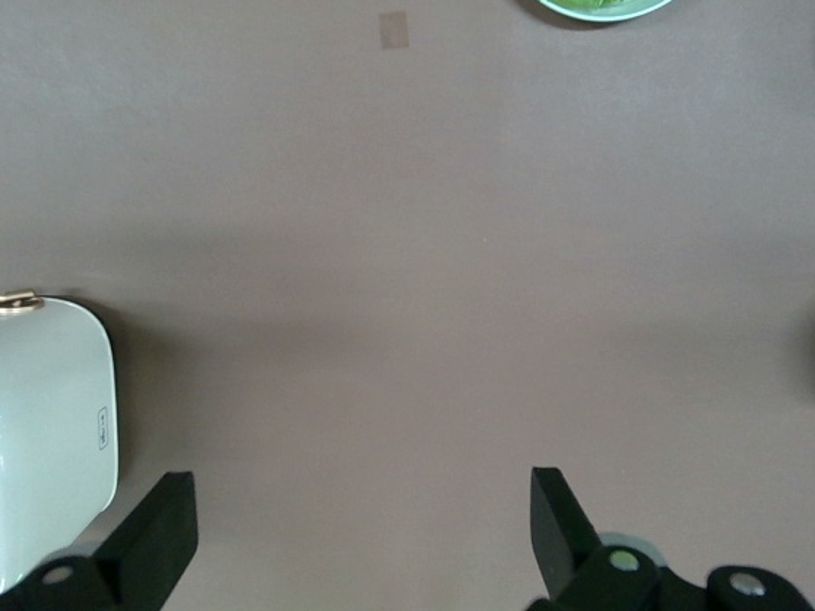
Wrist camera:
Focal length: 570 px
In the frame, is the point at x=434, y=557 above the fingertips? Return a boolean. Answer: False
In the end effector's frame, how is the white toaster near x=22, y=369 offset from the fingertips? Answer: Left 285mm, down 41mm, forward 269mm
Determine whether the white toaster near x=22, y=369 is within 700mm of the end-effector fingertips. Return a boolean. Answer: True
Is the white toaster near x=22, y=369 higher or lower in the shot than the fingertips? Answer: Higher
